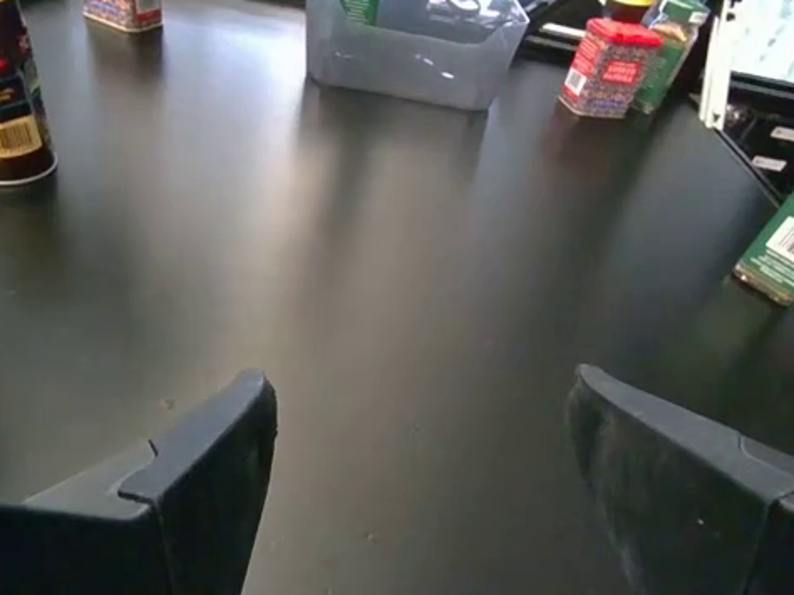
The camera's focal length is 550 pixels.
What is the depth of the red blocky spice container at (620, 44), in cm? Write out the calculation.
Real size ≈ 8.2 cm
Opposite edges: (575, 56), (640, 82)
Size in pixels = √((640 − 575)² + (82 − 56)²) = 70 px
Distance = focal length × real size / size in pixels = 550 × 8.2 / 70 = 64.4 cm
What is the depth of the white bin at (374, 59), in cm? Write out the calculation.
Real size ≈ 20.7 cm
Opposite edges: (307, 50), (513, 55)
Size in pixels = √((513 − 307)² + (55 − 50)²) = 206 px
Distance = focal length × real size / size in pixels = 550 × 20.7 / 206 = 55.3 cm
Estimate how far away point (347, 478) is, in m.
0.248
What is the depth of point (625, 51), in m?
0.599
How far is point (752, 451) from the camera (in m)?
0.069
